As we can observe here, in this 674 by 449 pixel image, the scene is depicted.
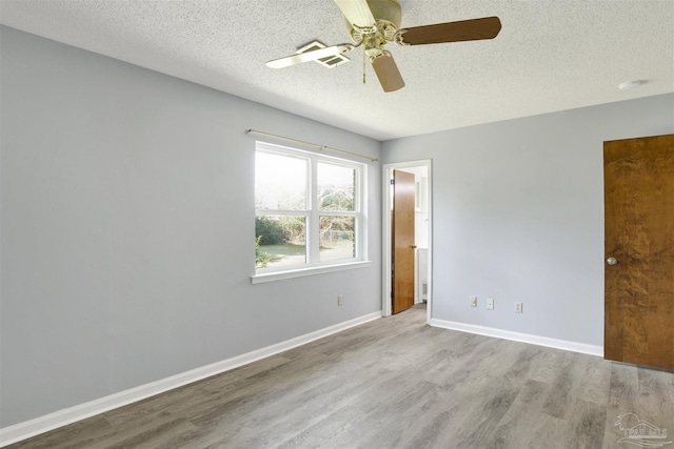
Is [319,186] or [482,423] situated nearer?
[482,423]

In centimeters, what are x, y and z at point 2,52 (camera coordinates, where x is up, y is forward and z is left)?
(98, 203, 190)

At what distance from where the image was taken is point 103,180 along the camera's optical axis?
94.6 inches

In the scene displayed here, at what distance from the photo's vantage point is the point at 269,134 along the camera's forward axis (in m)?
3.42

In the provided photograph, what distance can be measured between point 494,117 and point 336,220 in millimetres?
2097

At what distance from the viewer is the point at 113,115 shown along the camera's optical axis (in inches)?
96.4

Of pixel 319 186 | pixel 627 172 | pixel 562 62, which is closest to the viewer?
pixel 562 62

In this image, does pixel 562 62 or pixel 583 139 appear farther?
pixel 583 139

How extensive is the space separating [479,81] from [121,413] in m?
3.54

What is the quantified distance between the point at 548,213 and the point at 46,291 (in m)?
4.24

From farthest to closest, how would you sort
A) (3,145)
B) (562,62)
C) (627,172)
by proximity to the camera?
(627,172), (562,62), (3,145)

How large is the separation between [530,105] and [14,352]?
4408 millimetres

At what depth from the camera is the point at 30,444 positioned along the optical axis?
2.02 meters

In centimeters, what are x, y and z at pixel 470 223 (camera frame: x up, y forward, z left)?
(1, 419, -156)

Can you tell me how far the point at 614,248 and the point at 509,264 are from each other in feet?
3.11

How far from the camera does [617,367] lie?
313 cm

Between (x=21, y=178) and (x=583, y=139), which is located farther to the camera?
(x=583, y=139)

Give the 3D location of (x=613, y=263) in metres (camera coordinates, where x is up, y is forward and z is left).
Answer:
(-0.35, 3.24, -2.51)

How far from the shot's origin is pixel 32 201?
83.4 inches

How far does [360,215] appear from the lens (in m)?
4.70

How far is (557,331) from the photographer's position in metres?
3.63

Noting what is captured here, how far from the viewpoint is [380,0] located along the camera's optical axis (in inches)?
67.7

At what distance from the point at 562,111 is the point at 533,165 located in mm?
576
